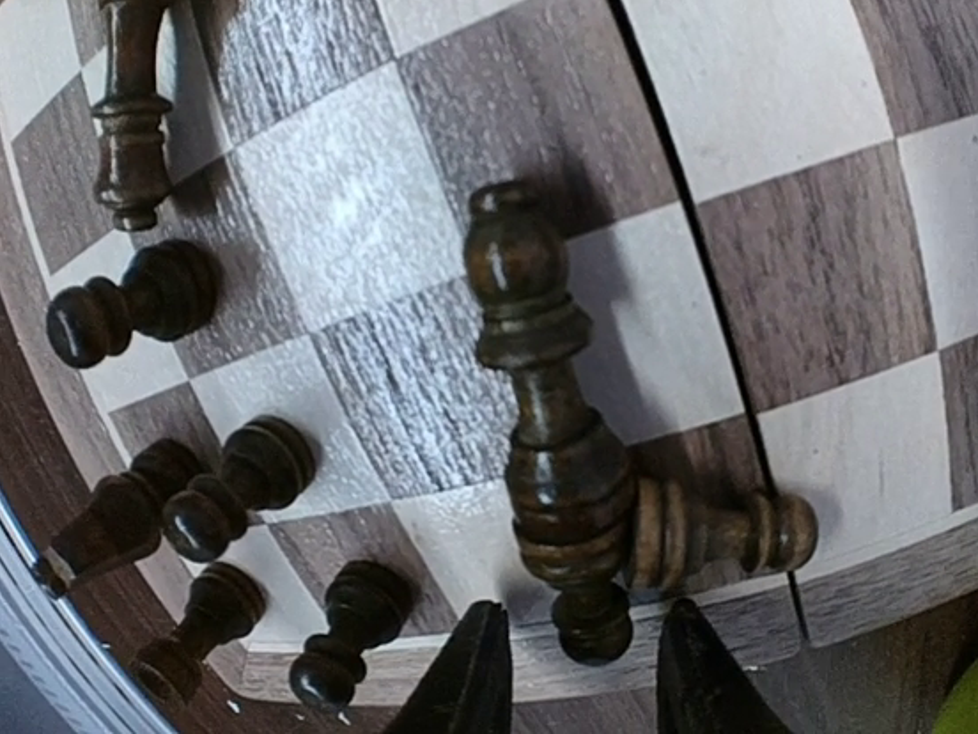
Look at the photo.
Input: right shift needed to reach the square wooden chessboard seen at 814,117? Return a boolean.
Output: True
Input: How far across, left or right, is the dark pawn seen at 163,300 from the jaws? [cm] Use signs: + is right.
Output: -6.3
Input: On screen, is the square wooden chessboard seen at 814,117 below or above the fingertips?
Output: Above
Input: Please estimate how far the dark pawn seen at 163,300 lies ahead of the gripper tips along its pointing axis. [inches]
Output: 0.3
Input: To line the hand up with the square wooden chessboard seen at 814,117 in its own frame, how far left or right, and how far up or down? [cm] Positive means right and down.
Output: [2.9, -8.1]
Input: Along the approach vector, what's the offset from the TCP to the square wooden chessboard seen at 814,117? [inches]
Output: 0.4
